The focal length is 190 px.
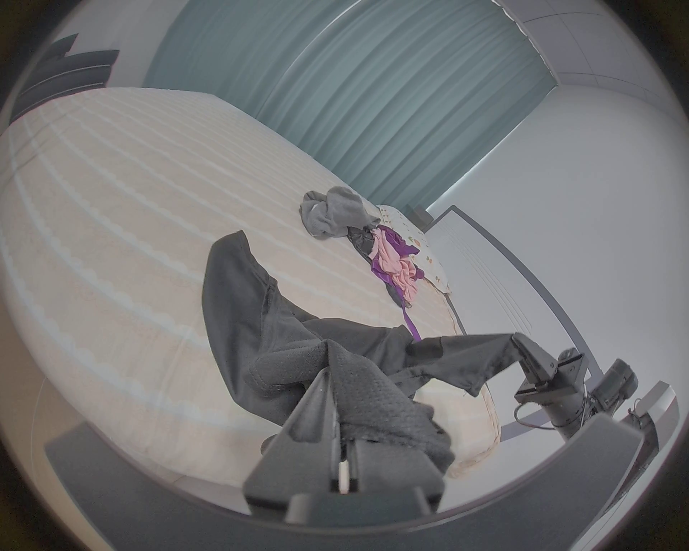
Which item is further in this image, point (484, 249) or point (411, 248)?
point (484, 249)

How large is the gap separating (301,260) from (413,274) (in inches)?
15.71

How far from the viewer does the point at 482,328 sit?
0.730 metres

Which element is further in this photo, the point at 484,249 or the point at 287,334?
the point at 484,249

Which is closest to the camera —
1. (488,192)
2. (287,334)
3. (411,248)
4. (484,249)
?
(287,334)

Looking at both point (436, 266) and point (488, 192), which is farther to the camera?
point (488, 192)

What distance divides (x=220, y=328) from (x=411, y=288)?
553 millimetres

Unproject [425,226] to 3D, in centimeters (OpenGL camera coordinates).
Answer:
(70.1, 41.8, -148.7)

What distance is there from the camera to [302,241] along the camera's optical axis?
41.9cm

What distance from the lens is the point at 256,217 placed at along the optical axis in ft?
1.181

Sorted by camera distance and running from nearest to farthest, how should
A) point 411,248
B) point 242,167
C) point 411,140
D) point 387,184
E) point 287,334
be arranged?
point 287,334
point 242,167
point 411,248
point 411,140
point 387,184

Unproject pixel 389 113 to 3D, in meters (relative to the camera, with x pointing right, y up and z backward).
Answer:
(0.363, 1.279, -1.153)

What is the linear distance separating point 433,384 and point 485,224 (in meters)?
1.108

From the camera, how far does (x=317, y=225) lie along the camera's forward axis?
1.461 ft

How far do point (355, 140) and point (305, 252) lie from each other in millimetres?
1398

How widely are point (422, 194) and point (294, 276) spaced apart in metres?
1.711

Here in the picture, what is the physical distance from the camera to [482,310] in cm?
77.7

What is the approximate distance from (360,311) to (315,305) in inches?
4.70

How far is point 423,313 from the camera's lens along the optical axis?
0.644 metres

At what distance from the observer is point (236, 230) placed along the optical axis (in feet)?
0.987

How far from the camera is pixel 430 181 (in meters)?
1.523

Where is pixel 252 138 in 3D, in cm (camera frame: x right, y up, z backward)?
(-40.8, 61.4, -66.1)

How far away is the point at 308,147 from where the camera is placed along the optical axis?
1.341 m
